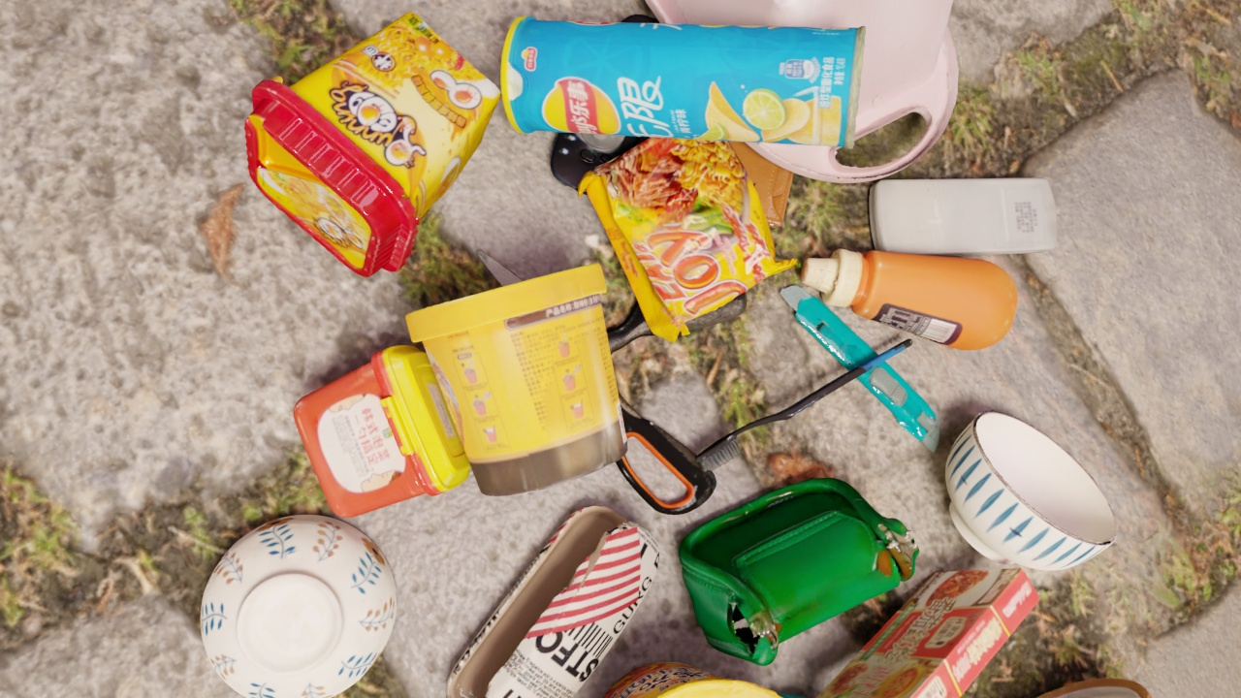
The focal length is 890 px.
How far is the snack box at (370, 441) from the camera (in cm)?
53.4
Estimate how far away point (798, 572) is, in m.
0.531
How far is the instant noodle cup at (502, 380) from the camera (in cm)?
52.9
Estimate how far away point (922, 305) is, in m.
0.603
